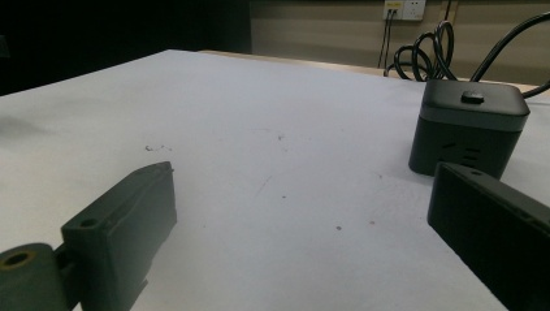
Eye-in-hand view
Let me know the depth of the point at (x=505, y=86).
20.3cm

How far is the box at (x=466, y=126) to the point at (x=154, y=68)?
52.5cm

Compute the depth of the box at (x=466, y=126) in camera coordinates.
18.3cm

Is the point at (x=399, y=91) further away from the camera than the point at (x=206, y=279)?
yes

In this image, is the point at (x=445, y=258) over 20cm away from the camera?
no

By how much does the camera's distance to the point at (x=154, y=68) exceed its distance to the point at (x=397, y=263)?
38.9cm

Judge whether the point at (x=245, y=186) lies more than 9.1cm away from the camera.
yes

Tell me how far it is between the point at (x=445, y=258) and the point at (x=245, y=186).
13.5cm

